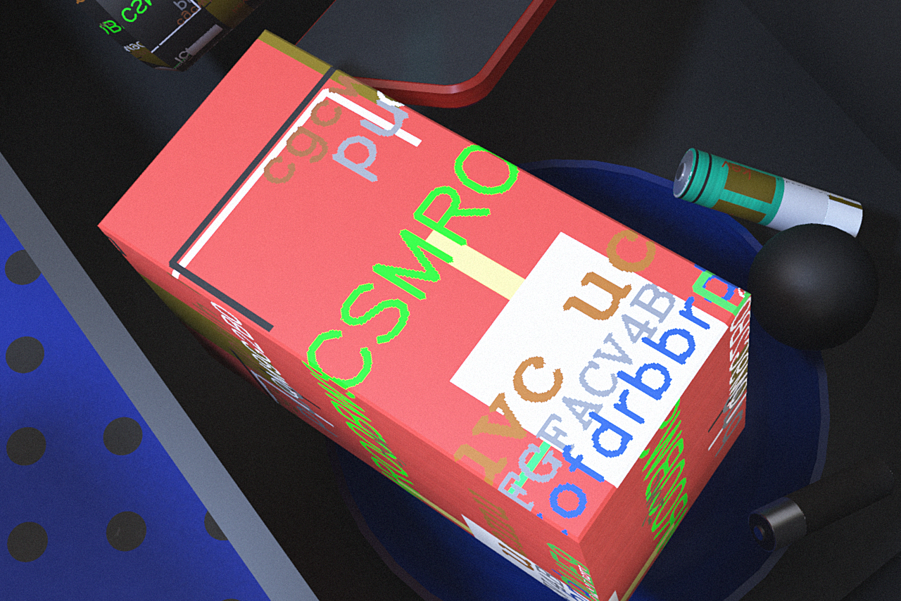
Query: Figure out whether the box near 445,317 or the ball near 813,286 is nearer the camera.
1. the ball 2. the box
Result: 2
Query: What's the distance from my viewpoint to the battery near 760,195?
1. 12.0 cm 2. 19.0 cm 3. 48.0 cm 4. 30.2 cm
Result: 3
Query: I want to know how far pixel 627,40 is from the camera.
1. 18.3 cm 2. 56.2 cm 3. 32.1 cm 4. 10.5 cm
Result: 2
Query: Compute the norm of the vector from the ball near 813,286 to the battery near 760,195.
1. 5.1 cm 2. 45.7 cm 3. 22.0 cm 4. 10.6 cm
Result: 1
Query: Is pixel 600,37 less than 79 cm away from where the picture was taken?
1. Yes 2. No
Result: 1
